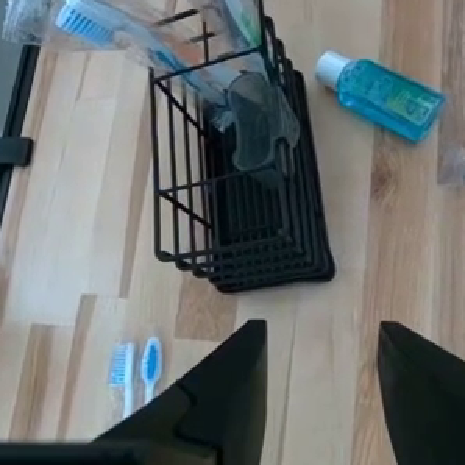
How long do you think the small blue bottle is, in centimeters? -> 9 cm.
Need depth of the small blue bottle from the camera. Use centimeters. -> 34 cm.
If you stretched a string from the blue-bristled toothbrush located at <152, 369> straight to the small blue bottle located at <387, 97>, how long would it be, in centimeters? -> 25 cm.
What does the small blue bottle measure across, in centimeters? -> 4 cm.
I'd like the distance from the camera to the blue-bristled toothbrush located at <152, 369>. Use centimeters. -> 35 cm.
